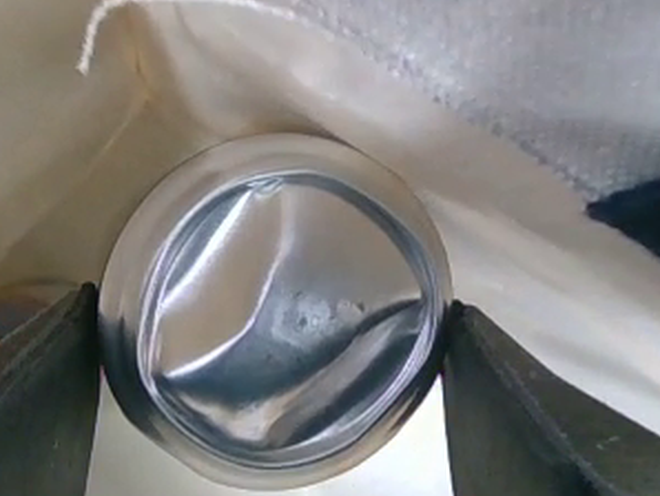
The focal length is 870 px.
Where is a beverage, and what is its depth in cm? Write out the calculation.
Position in the image: (273, 311)
Opposite edges: (140, 208), (411, 411)
Size in the image = √((411 - 140)² + (411 - 208)²) = 339 px
True size ≈ 5.2 cm
Distance from the camera = focal length · true size / size in the image = 870 · 5.2 / 339 = 13.3 cm
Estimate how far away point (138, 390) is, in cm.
12.8
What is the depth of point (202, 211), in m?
0.131
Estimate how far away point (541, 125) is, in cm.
6.4
